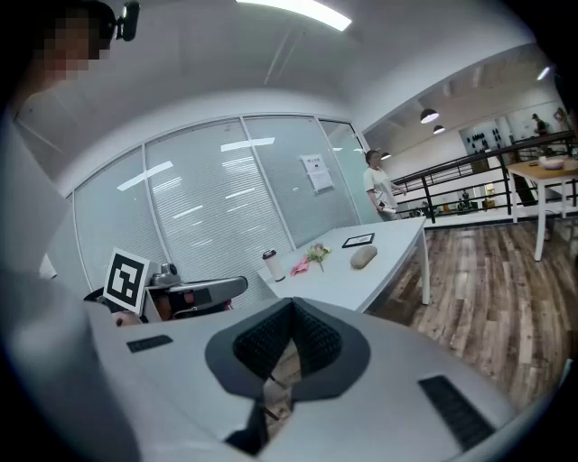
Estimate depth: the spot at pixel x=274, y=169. Its depth is about 137.2 cm.
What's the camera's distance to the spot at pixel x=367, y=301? Maybe 37.9 cm.
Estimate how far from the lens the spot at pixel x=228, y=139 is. The depth is 119.1 cm.
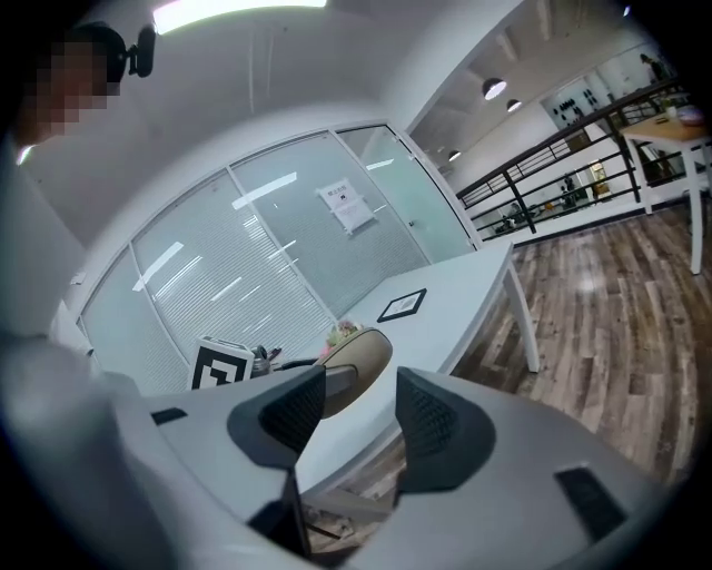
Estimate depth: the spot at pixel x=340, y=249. Its depth is about 133.3 cm.
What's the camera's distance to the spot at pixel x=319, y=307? Maybe 122.3 cm.
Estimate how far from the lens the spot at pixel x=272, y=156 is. The depth is 120.0 cm.
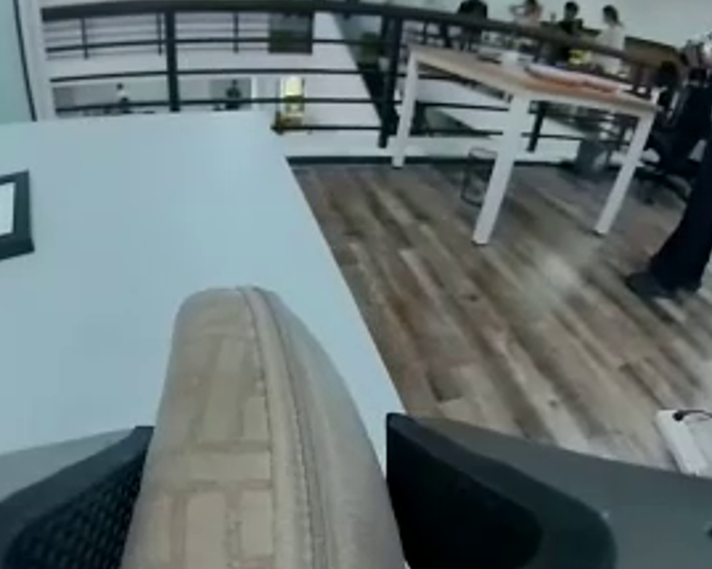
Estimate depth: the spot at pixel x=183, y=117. Its depth is about 53.6 cm.
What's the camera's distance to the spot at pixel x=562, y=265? Maybe 184.5 cm.
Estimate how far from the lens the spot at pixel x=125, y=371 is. The depth is 18.4 cm.
